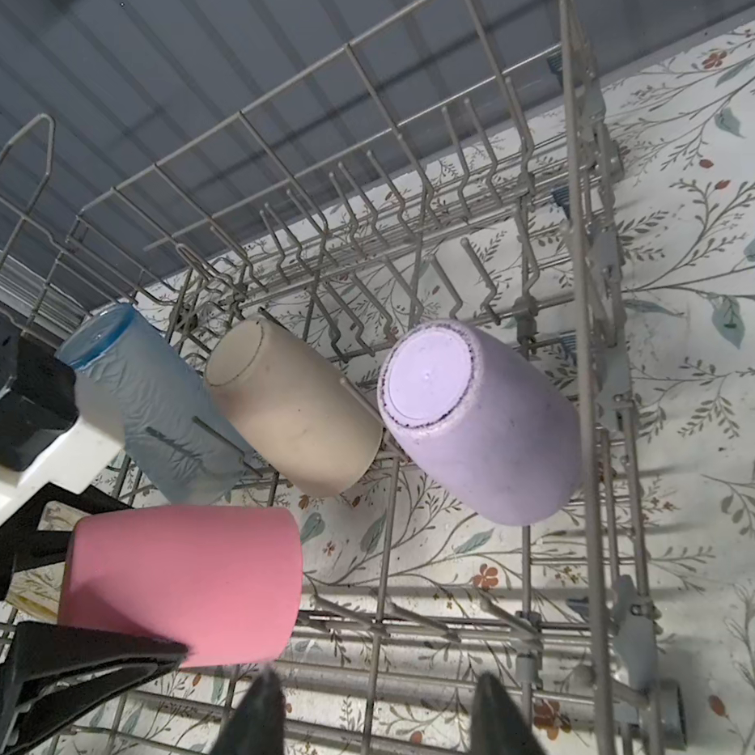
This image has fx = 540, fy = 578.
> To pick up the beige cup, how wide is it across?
The beige cup is approximately 6.7 centimeters in width.
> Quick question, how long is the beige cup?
The longest visible dimension of the beige cup is 12.0 centimeters.
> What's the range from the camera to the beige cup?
The z-distance from the camera to the beige cup is 32.0 centimeters.
